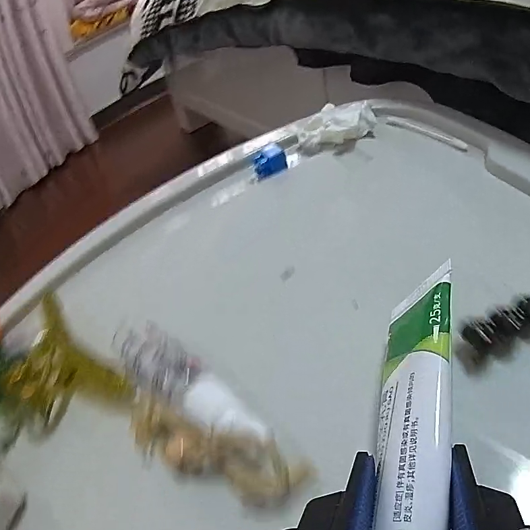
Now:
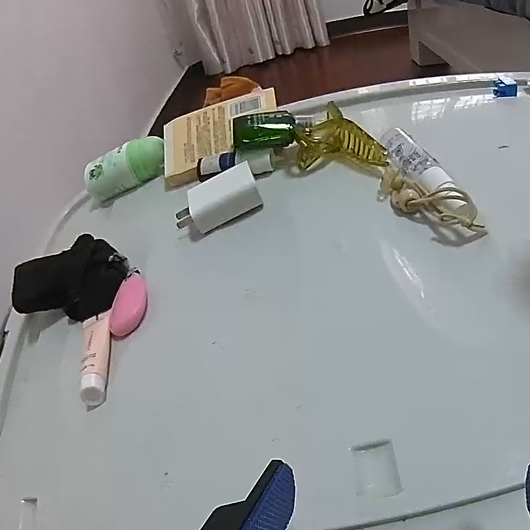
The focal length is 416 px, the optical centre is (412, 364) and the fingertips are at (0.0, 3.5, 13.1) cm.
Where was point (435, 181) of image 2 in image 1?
[208, 411]
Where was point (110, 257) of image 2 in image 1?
out of view
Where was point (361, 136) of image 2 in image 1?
[86, 352]
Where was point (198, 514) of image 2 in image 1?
out of view
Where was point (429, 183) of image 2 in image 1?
[201, 417]
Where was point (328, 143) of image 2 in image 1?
[56, 374]
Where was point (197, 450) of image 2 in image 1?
out of view
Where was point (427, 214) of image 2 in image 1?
[218, 467]
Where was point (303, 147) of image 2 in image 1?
[29, 389]
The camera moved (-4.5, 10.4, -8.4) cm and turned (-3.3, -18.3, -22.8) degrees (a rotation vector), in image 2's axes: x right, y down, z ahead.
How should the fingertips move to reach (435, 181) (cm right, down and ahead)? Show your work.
In image 1: (208, 411)
Lens distortion: too large to triangulate
Depth by eye ≈ 25.0 cm
Right of the camera ≈ 1.4 cm
Down from the camera ≈ -11.8 cm
Offset = (right, down, depth) - fingertips = (1.4, -11.8, 25.0) - (0.0, 3.5, 13.1) = (1.4, -15.3, 11.9) cm
Would the fingertips close on that exact spot? no
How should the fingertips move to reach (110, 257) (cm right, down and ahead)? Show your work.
In image 1: out of view, so can't triangulate
Depth by eye ≈ 23.6 cm
Right of the camera ≈ -22.0 cm
Down from the camera ≈ -7.8 cm
Offset = (right, down, depth) - fingertips = (-22.0, -7.8, 23.6) - (0.0, 3.5, 13.1) = (-22.0, -11.3, 10.5) cm
Would the fingertips close on that exact spot? no
